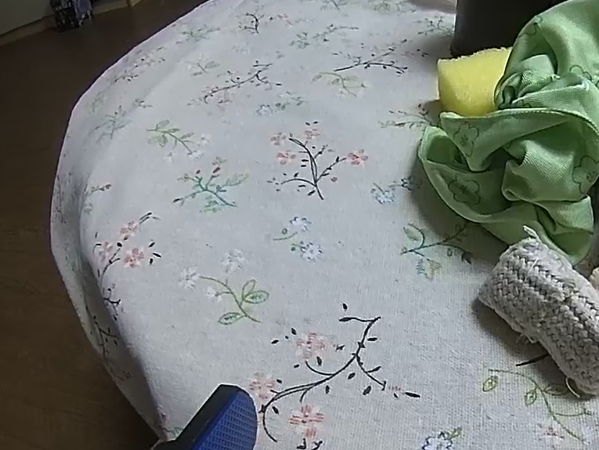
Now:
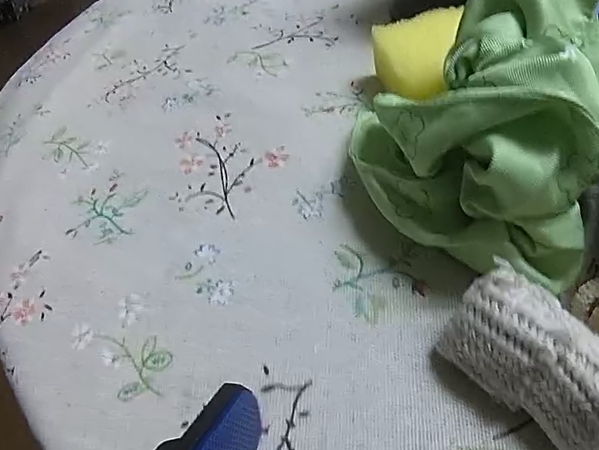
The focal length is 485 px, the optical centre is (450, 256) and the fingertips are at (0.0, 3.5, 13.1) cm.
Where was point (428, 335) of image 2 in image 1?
[472, 290]
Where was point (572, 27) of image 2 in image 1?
[592, 66]
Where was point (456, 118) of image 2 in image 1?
[502, 128]
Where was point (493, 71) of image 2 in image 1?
[530, 96]
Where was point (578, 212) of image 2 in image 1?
[589, 203]
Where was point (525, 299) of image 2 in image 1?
[544, 258]
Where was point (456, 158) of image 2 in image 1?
[500, 158]
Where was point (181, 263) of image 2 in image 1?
[278, 229]
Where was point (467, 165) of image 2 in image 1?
[508, 163]
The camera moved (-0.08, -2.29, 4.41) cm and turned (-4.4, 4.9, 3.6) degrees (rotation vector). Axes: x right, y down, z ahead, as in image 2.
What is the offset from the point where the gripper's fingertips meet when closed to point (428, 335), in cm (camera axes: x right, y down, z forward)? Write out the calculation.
Match in image 1: (472, 290)
Lens distortion: small
With the camera's turn undone = (472, 290) rotated by (4.4, -4.9, -3.6) degrees = (431, 253)
Disparity in y = 253 - 335 = -82 px
Pixels from centre = 253 - 256 = -3 px
Depth = (focal length × move down - pixels from centre × move ahead) / disparity = (485 × (-2.29) - (-3) × 4.41) / (-82) = (-1110.65 - (-13.23)) / (-82) = -1097.42 / (-82) = 13.4 cm
Right of the camera = (x - centre x) × depth / focal length = (428 - 450) × 13.4 / 485 = -0.6 cm
Down from the camera = (y - centre y) × depth / focal length = (335 - 256) × 13.4 / 485 = 2.2 cm
From the fingertips = (right, down, depth) - fingertips = (-0.6, 2.2, 13.4) - (0.0, 3.5, 13.1) = (-0.6, -1.3, 0.3) cm
Between the fingers? maybe
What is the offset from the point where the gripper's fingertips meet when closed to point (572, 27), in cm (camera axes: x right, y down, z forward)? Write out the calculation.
Match in image 1: (592, 66)
Lens distortion: noticeable, but triangulation still works here
With the camera's turn undone = (592, 66) rotated by (4.4, -4.9, -3.6) degrees = (539, 19)
Disparity in x = 539 - 572 = -33 px
Pixels from centre = 539 - 450 = 89 px
Depth = (focal length × move right - pixels from centre × move ahead) / disparity = (485 × (-0.08) - 89 × 4.41) / (-33) = (-38.8 - 392.49) / (-33) = -431.29 / (-33) = 13.1 cm
Right of the camera ≈ 3.7 cm
Down from the camera ≈ -6.9 cm
From the fingertips = (right, down, depth) - fingertips = (3.7, -6.9, 13.1) - (0.0, 3.5, 13.1) = (3.7, -10.4, 0.0) cm
Between the fingers? no
